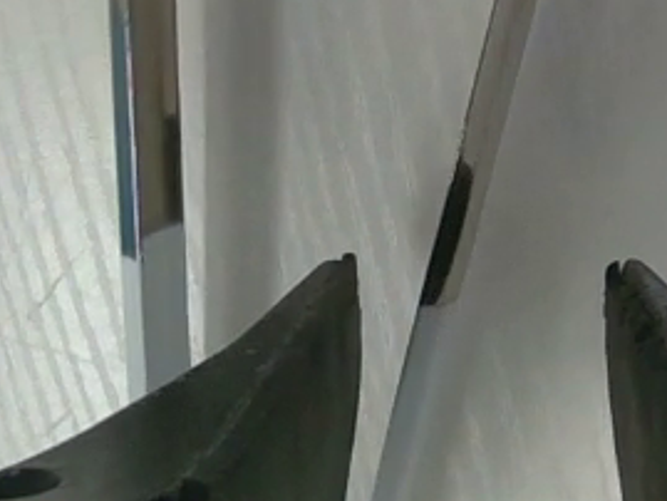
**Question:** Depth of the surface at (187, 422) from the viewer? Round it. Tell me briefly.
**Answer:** 4 inches or so.

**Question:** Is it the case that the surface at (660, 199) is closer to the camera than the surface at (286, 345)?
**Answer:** nope

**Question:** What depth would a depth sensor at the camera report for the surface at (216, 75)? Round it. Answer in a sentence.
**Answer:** Its depth is about 7 inches.

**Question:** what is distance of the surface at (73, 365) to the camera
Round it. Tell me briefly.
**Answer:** 7 inches.

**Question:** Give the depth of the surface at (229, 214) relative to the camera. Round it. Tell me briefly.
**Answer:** 7 inches or so.

